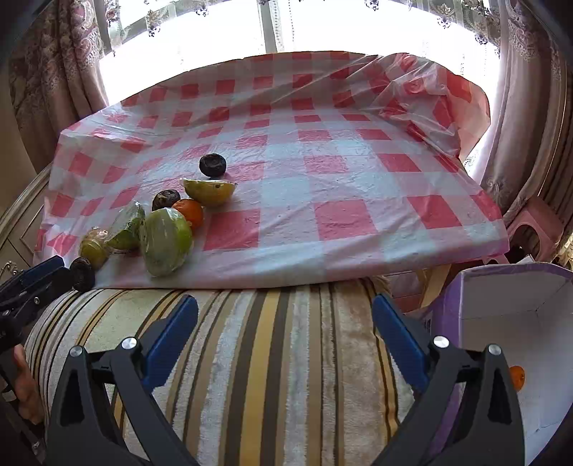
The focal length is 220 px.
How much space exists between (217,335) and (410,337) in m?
0.116

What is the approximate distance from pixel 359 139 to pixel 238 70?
17.69 inches

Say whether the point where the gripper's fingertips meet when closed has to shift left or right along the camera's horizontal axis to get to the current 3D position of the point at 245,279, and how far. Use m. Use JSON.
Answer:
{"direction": "left", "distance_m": 0.035}

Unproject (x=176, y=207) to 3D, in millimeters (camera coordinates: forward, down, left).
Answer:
(208, -30, 112)

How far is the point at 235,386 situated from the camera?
103mm

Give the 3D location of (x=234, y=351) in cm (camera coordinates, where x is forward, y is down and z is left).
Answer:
(12.2, 7.2, 3.2)

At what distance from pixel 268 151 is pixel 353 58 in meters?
0.467

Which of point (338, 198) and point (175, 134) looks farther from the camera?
point (175, 134)

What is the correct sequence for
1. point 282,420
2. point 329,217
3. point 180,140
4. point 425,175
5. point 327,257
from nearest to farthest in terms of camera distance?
point 282,420 < point 327,257 < point 329,217 < point 425,175 < point 180,140

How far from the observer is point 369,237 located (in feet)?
0.645

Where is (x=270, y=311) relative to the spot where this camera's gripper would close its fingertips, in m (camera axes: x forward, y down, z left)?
(0.027, 0.019, 0.012)

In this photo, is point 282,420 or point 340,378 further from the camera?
point 340,378

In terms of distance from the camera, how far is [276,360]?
0.119 metres

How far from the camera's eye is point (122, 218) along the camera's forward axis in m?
0.204

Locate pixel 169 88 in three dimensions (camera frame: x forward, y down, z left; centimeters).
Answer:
(51.0, -46.3, 36.5)

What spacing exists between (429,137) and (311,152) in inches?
8.83

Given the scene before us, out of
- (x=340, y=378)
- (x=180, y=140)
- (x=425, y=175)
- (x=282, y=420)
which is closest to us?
(x=282, y=420)

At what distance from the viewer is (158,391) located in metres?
0.094

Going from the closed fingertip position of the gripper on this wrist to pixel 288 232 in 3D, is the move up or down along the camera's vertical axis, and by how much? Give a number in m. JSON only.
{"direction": "up", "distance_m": 0.040}

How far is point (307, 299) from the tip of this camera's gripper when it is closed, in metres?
0.044

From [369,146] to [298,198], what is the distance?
0.594 ft

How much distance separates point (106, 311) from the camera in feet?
0.466

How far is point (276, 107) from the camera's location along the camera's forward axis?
528 mm

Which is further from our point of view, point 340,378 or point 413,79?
point 413,79

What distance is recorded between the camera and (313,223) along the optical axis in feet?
0.713

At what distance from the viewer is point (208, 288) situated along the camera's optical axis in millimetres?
182

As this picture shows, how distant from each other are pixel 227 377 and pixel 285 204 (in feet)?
0.596
